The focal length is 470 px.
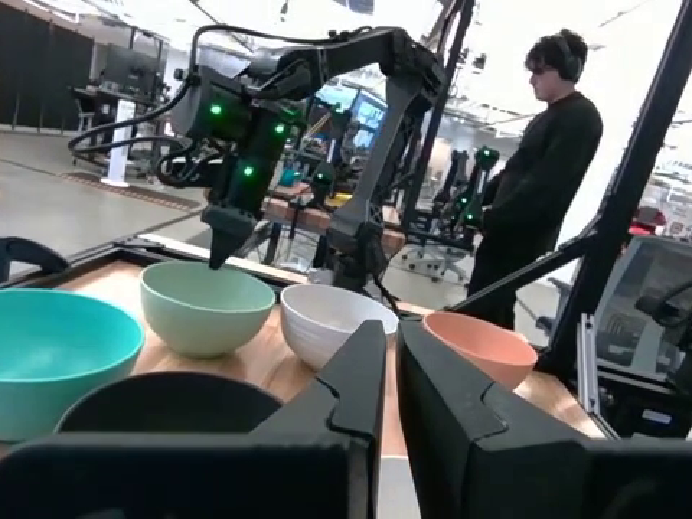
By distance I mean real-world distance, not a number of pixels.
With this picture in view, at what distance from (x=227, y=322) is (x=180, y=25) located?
520.1cm

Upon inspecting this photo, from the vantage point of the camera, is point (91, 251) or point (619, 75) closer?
point (91, 251)

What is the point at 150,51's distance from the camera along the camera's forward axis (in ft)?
16.16

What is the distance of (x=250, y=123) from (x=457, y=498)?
51.6 centimetres

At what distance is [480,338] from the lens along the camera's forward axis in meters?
0.66

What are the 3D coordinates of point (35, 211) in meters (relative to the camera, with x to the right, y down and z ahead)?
(-2.407, -0.374, 3.636)

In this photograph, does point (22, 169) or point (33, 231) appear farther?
point (22, 169)

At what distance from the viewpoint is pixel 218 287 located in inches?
23.76

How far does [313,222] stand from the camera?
5.869ft

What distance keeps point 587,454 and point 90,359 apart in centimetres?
45.1

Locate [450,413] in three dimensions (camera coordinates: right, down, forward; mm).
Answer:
(15, 22, 66)

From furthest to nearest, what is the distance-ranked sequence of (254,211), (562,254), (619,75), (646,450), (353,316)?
1. (619,75)
2. (562,254)
3. (353,316)
4. (254,211)
5. (646,450)

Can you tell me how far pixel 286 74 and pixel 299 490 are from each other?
53.4 centimetres

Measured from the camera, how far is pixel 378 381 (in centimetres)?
7.5

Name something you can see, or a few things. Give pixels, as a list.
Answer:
- person [541, 172]

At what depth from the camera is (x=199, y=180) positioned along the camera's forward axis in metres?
0.54

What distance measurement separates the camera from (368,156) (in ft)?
2.39

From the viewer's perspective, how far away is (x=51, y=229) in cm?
334.3
